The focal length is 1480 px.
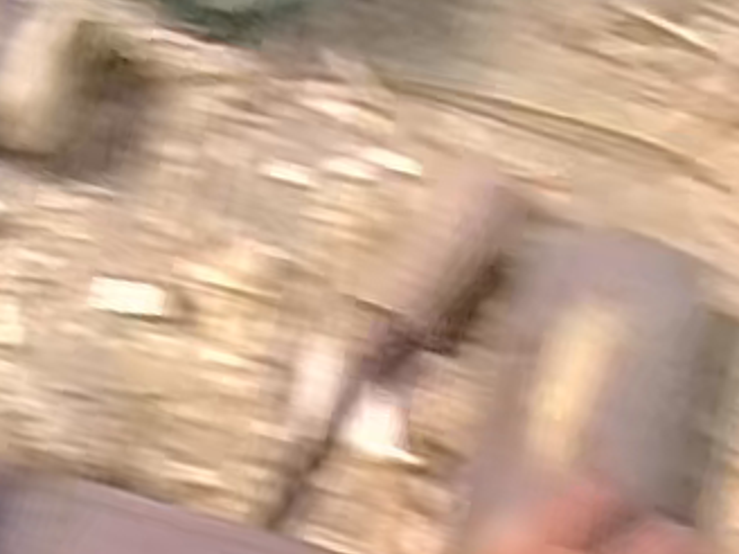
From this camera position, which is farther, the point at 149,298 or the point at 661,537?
the point at 149,298

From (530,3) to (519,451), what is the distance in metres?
0.22

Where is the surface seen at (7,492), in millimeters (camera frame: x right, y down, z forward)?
(-129, 77, 523)

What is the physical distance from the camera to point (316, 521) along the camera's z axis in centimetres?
60.9

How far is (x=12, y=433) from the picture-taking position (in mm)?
608

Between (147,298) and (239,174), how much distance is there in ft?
0.23

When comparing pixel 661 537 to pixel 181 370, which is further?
pixel 181 370

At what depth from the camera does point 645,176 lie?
2.169ft

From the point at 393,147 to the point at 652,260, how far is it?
125 mm

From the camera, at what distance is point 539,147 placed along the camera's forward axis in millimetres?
658

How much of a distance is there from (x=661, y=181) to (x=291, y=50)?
0.568ft

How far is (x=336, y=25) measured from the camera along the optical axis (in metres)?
0.67

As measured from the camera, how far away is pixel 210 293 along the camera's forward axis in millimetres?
633

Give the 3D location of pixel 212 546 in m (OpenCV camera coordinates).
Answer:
(-0.056, 0.095, 0.524)

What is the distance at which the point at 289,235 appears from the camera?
2.097 ft

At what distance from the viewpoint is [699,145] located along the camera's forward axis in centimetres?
66.6

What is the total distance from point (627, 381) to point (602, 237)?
0.185 ft

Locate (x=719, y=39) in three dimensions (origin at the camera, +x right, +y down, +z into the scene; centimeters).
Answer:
(15.8, -10.8, 67.9)

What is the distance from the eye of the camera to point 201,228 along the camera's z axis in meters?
0.64

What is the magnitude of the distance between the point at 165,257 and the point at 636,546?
23.7 centimetres
